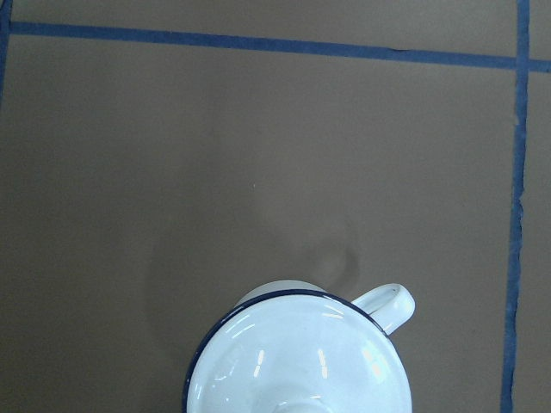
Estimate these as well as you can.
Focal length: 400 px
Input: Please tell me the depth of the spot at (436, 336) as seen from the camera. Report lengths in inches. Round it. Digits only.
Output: 14
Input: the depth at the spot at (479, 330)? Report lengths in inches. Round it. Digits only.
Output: 14
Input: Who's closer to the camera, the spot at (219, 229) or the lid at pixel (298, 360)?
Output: lid at pixel (298, 360)
